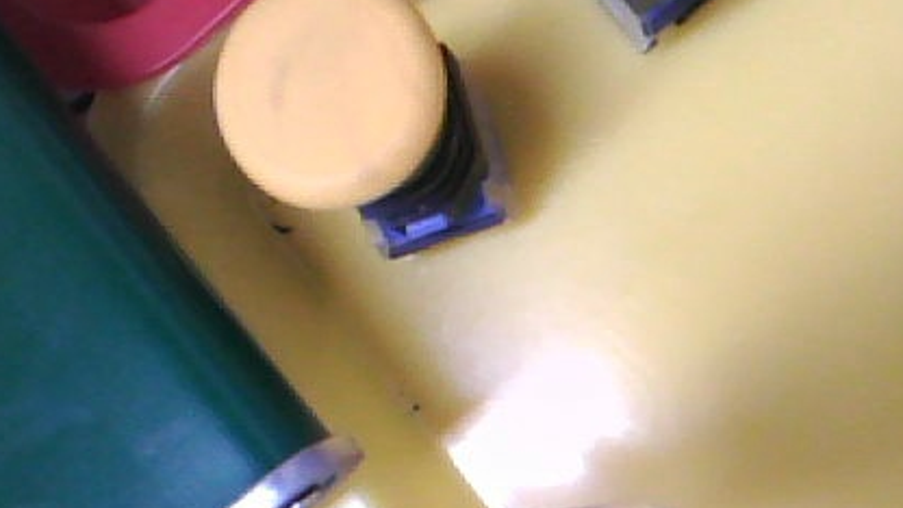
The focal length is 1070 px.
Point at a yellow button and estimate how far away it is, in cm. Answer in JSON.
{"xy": [333, 72], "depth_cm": 17.5}
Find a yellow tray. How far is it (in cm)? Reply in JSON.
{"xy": [858, 283], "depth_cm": 23.4}
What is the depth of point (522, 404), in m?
0.244
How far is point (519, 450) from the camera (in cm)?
24.4
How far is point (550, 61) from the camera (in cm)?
24.7
